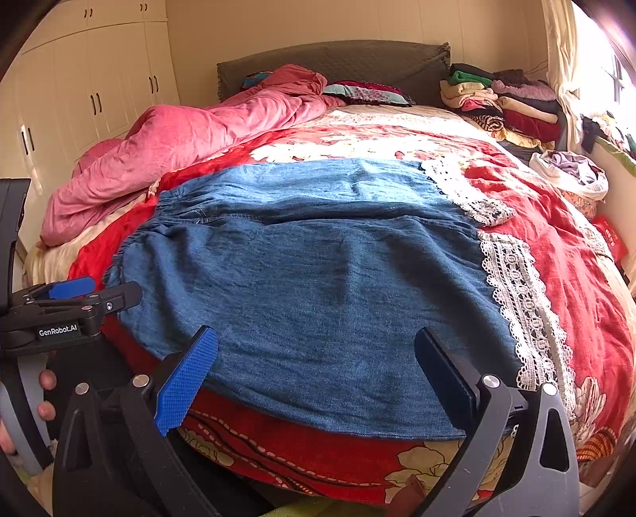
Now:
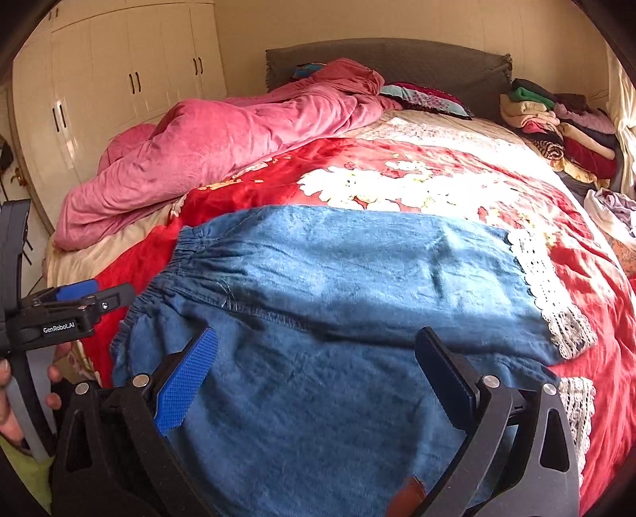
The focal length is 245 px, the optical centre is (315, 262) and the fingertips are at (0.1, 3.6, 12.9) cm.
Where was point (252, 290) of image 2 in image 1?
[218, 205]
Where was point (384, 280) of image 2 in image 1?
[314, 192]
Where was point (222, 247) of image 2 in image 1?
[195, 191]
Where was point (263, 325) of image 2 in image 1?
[227, 220]
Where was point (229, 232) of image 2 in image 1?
[199, 186]
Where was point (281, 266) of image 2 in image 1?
[239, 192]
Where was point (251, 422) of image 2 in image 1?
[218, 279]
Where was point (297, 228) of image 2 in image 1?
[250, 177]
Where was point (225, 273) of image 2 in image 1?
[198, 203]
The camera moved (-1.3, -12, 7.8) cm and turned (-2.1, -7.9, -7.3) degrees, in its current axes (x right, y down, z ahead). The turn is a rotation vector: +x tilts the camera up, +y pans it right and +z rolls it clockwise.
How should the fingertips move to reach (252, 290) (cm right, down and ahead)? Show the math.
Match in image 1: (218, 205)
Lens distortion: too large to triangulate
Depth ≈ 21.6 cm
Right of the camera ≈ -5.8 cm
Down from the camera ≈ 2.6 cm
From the fingertips = (right, down, depth) - fingertips = (-5.8, 2.6, 21.6) - (0.1, 3.6, 12.9) = (-5.9, -1.0, 8.7) cm
Between the fingers? no
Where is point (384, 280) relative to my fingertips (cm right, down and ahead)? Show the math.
Match in image 1: (314, 192)
Lens distortion: small
Corrected for the turn = (314, 192) rotated by (2.1, 7.9, 7.3) degrees = (358, 184)
Disparity in y = 184 - 280 = -96 px
Pixels from centre = 184 - 262 = -78 px
Depth = (focal length × move down - pixels from centre × move ahead) / disparity = (245 × (-12) - (-78) × 7.8) / (-96) = (-2940 - (-608.4)) / (-96) = -2331.6 / (-96) = 24.3 cm
Right of the camera ≈ 7.1 cm
Down from the camera ≈ 1.8 cm
From the fingertips = (right, down, depth) - fingertips = (7.1, 1.8, 24.3) - (0.1, 3.6, 12.9) = (7.0, -1.8, 11.4) cm
Between the fingers? no
